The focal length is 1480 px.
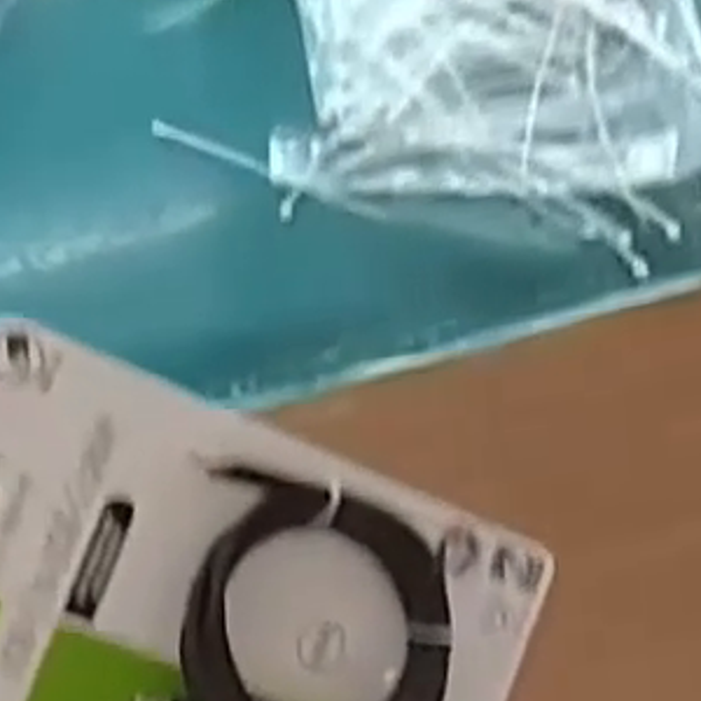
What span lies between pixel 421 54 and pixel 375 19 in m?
0.026

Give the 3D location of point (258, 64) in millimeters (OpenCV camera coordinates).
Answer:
(-44, -135, 720)

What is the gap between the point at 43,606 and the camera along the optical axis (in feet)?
1.241

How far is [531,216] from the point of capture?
649 millimetres

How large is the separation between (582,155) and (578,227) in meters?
0.034

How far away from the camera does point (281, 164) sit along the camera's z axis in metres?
0.653

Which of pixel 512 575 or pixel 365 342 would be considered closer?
pixel 512 575

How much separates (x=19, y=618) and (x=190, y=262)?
269 millimetres

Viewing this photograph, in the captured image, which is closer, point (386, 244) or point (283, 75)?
point (386, 244)

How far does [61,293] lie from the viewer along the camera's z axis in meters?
0.609

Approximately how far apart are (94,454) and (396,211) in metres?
0.289

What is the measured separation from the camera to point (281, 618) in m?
0.406

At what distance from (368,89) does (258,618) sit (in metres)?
0.327

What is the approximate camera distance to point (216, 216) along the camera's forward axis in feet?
2.101

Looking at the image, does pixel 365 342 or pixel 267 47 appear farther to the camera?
pixel 267 47

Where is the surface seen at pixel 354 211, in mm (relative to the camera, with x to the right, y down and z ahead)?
(1, -59, 644)

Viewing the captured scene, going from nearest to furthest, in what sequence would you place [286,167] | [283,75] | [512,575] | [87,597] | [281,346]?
[87,597], [512,575], [281,346], [286,167], [283,75]

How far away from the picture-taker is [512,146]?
662mm

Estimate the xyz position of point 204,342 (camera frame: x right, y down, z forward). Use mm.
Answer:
(-59, -3, 595)

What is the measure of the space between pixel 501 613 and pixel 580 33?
358 millimetres

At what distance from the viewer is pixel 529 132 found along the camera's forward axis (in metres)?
0.668

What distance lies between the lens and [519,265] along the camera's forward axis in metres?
0.631

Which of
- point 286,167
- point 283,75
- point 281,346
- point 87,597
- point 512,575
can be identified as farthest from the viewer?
point 283,75
